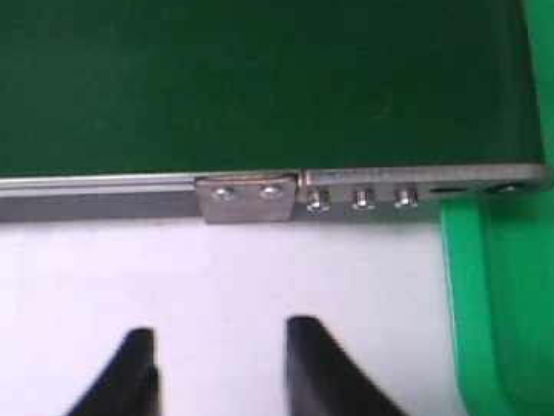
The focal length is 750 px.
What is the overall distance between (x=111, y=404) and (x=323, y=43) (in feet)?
0.602

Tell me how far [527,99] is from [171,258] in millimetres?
145

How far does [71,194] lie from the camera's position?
24.2cm

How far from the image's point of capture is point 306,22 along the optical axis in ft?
0.825

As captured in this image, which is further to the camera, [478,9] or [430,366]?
[430,366]

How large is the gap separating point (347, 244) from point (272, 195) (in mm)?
66

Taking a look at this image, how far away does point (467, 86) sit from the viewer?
250 millimetres

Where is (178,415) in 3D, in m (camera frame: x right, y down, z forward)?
(-0.038, 0.079, 0.291)

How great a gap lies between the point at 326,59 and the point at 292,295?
10.0cm

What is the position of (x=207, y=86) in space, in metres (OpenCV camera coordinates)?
(-0.023, -0.040, 0.245)

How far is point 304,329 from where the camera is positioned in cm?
10.9

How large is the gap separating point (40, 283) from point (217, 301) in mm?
71

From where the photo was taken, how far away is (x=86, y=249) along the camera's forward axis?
0.302m

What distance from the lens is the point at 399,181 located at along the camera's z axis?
0.243 metres

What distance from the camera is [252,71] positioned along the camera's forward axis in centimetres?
24.7

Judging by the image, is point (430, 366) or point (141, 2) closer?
point (141, 2)

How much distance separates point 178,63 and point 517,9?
0.376 feet

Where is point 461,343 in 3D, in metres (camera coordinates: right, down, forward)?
(0.064, 0.047, 0.275)

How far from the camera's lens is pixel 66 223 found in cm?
30.4

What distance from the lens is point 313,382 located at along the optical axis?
9.7cm

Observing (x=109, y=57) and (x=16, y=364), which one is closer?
(x=109, y=57)
